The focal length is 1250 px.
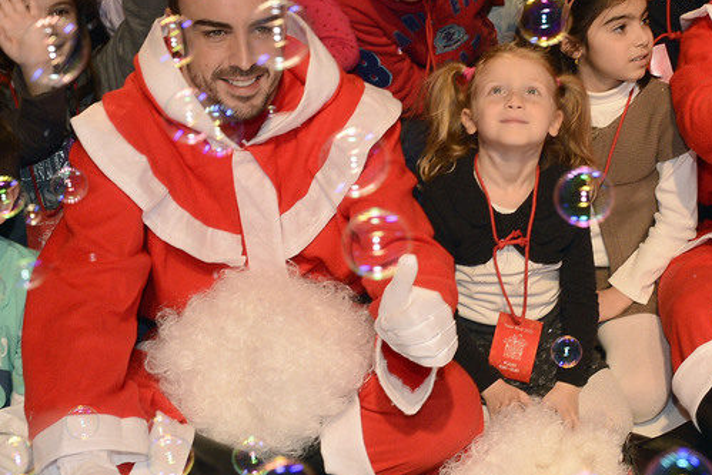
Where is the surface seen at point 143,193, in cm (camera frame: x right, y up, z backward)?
(-46, 10, -275)

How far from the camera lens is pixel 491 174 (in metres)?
2.99

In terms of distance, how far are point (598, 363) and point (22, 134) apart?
4.94 feet

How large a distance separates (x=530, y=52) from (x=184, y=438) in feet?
3.93

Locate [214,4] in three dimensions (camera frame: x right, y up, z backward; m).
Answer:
(-0.31, 0.50, -2.70)

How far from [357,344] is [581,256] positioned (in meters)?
0.64

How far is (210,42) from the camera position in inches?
107

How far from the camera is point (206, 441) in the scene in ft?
8.80

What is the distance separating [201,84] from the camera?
274 cm

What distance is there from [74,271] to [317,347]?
0.55 metres

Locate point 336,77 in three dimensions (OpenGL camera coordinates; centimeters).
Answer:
(-4, 36, -281)

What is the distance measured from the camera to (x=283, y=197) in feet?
9.28

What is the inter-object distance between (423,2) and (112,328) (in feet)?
4.32

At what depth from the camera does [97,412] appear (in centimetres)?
262

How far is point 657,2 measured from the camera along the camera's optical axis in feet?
11.2

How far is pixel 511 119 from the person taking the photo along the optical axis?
9.41 feet

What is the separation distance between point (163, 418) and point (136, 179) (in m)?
0.52

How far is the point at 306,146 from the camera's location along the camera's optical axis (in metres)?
2.84
